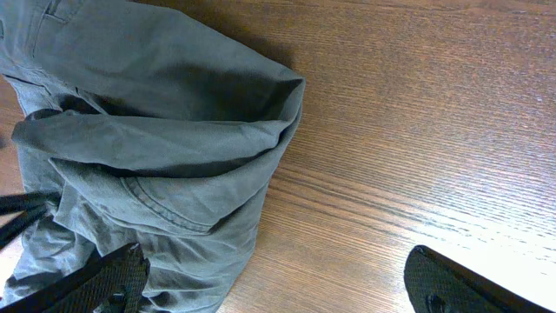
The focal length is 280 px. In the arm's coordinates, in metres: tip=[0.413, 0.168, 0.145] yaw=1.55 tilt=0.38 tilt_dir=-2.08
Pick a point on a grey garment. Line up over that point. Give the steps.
Grey garment: pixel (155, 149)
Going straight down, the gripper lands at: (337, 153)
Gap right in the image ≈ -0.102 m
Gap up in the image ≈ 0.017 m
Image right, in the arm's axes = (cos(yaw), sin(yaw)) = (cos(1.55), sin(1.55)) = (0.021, 1.000)
Image up, in the arm's axes = (-sin(yaw), cos(yaw)) = (-1.000, 0.021)
Move = gap right × image right + gap up × image up = -0.102 × (0.021, 1.000) + 0.017 × (-1.000, 0.021) = (-0.019, -0.102) m
Target = tip + move = (0.413, 0.168) + (-0.019, -0.102) = (0.394, 0.066) m
Distance to move = √((-0.019)² + (-0.102)²) = 0.104 m
Already lined up (within 0.02 m)? 0.104 ≥ 0.02, so no
